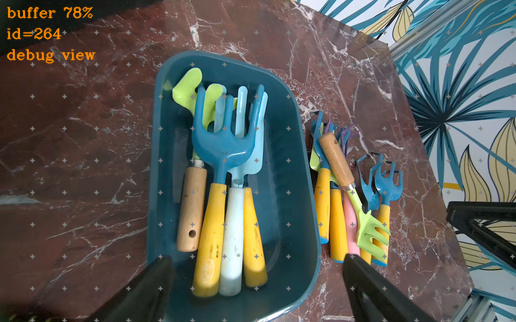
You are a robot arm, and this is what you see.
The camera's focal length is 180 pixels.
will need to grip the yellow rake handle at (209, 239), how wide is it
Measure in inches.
0.9 inches
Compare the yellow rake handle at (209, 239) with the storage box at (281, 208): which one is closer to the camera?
The yellow rake handle
